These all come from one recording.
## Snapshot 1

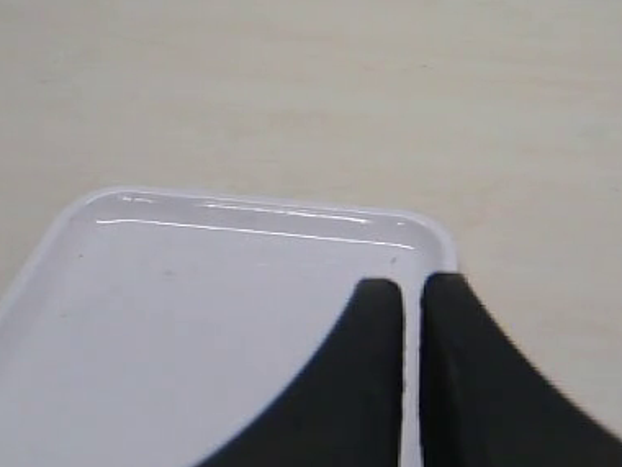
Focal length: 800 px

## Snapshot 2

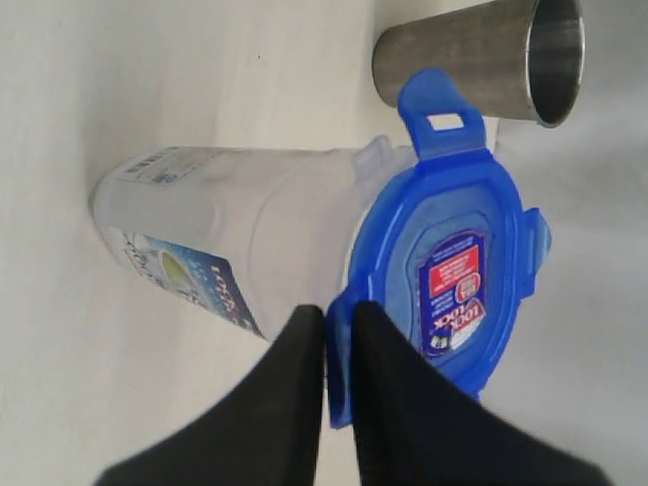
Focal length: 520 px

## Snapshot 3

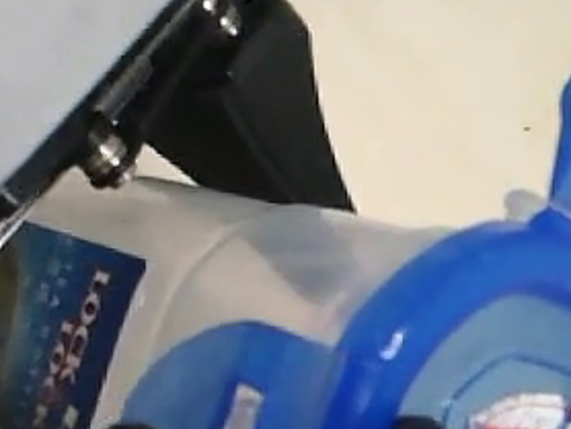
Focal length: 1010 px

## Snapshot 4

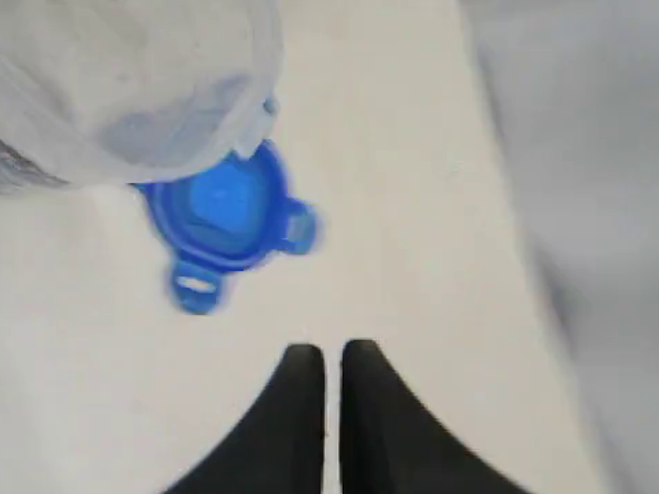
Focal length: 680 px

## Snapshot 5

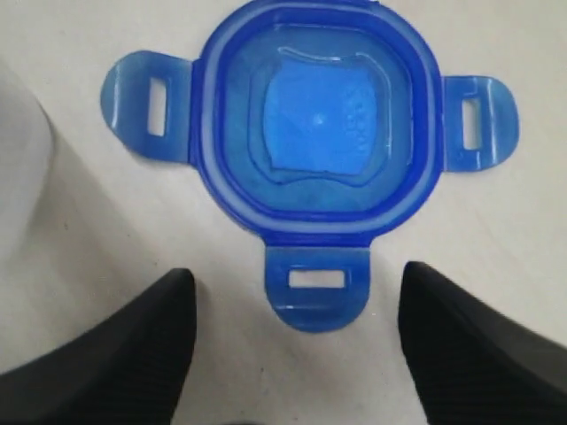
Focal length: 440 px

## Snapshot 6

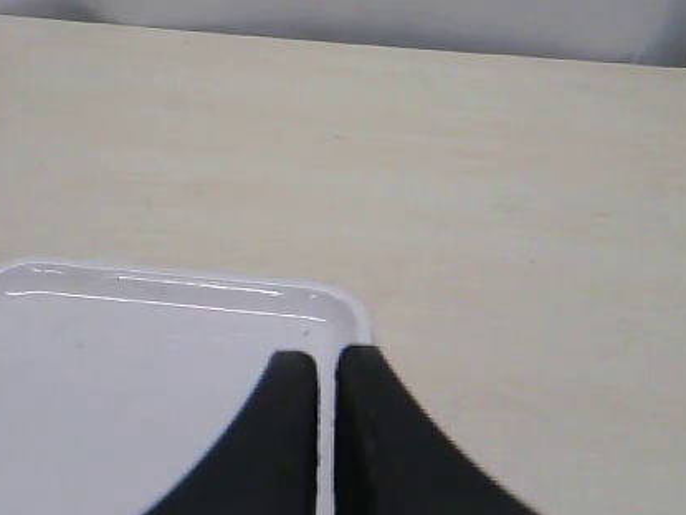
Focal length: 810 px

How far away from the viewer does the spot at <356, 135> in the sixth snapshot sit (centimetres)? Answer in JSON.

{"estimate_cm": 55.4}

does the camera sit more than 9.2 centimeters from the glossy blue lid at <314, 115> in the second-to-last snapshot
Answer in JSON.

{"estimate": true}

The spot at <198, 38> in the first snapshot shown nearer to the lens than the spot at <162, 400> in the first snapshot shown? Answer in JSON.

{"estimate": false}

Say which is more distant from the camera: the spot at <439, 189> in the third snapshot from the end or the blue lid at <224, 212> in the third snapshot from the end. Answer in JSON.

{"estimate": "spot at <439, 189> in the third snapshot from the end"}

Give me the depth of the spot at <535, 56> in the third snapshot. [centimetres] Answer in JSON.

{"estimate_cm": 36.1}

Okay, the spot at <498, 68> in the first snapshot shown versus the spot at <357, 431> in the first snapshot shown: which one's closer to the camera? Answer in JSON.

{"estimate": "spot at <357, 431> in the first snapshot shown"}

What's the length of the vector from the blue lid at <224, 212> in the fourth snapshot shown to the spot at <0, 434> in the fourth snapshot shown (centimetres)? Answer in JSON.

{"estimate_cm": 15.3}

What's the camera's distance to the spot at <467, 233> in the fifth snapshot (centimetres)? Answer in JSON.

{"estimate_cm": 15.3}

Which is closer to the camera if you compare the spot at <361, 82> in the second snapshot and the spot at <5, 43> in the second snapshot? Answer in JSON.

{"estimate": "spot at <5, 43> in the second snapshot"}

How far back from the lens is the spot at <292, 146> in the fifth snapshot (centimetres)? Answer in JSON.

{"estimate_cm": 14.8}

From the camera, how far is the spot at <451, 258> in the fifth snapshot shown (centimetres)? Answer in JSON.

{"estimate_cm": 15.0}

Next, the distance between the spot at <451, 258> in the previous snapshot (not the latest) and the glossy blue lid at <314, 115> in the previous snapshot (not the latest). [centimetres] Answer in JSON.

{"estimate_cm": 6.8}

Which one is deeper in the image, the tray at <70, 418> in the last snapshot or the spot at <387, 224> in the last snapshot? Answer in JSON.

{"estimate": "spot at <387, 224> in the last snapshot"}

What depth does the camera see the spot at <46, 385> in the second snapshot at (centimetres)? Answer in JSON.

{"estimate_cm": 25.9}

